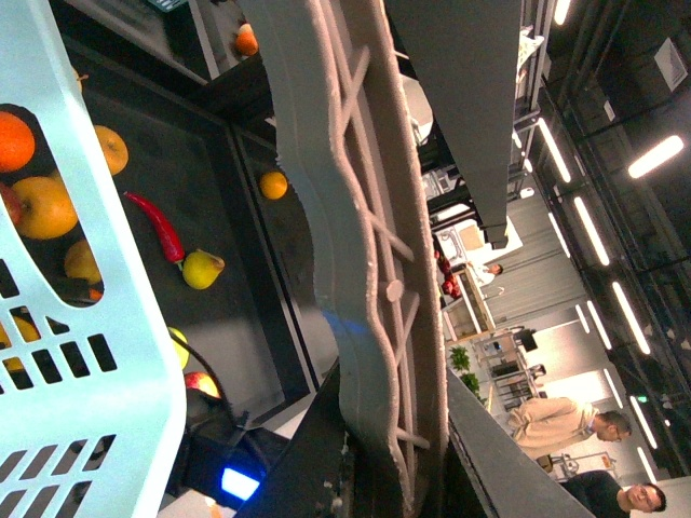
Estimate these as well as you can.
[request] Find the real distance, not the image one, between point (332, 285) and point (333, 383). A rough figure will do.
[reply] 2 cm
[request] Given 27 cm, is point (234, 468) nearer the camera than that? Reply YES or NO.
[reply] NO
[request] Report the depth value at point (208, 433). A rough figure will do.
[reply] 36 cm
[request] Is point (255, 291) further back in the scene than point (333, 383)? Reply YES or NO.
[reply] YES
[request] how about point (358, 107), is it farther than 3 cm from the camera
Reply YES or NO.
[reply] YES
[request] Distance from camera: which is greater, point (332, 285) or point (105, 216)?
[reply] Point (105, 216)
